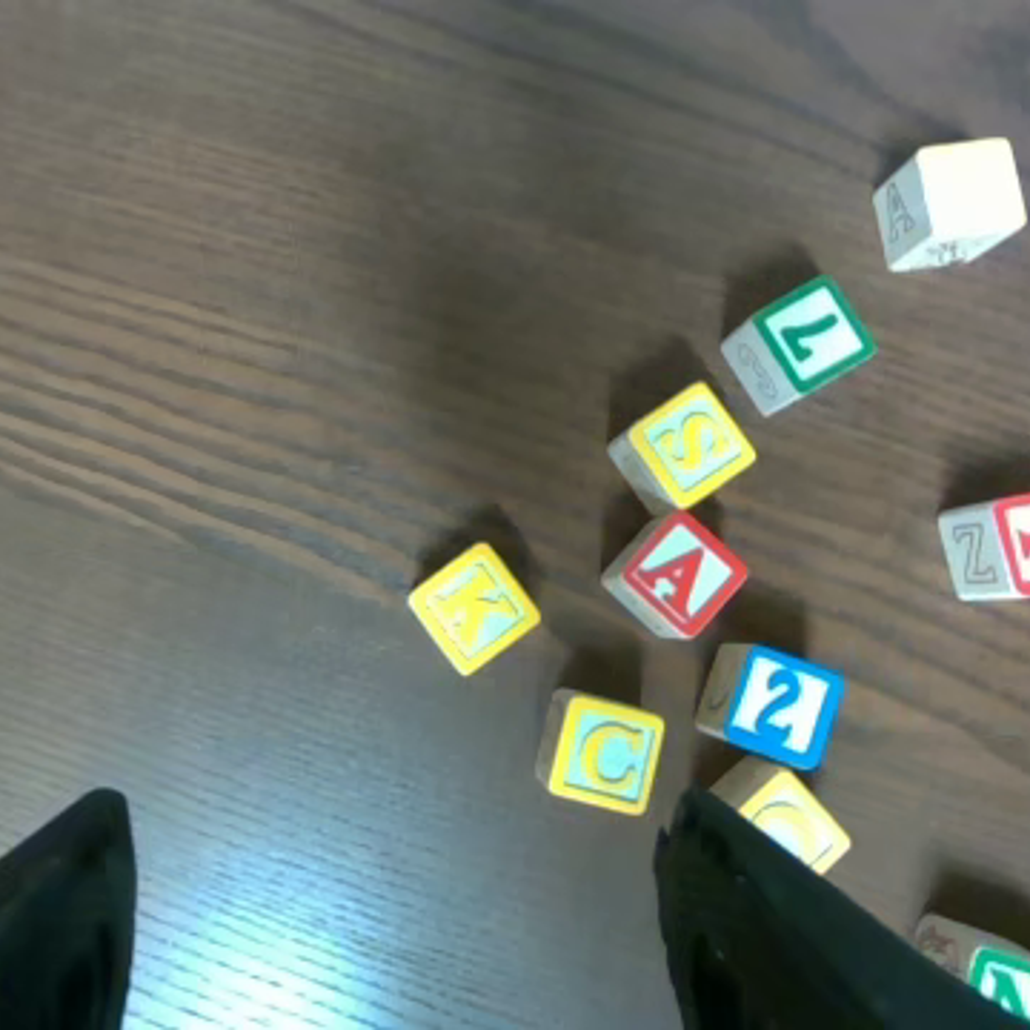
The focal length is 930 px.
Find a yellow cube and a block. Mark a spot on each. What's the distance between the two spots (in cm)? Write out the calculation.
Yellow cube: at (473, 605), depth: about 28.1 cm
Block: at (948, 198), depth: about 29.2 cm
Difference in the image plane: about 19.9 cm
Depth difference = 29.2 - 28.1 = 1.1 cm
Straight-line distance = sqrt(difference in the image plane^2 + depth difference^2) = sqrt(19.9^2 + 1.1^2) = 19.9 cm
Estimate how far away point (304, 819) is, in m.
0.304
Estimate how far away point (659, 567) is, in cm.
28.1
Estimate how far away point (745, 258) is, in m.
0.323
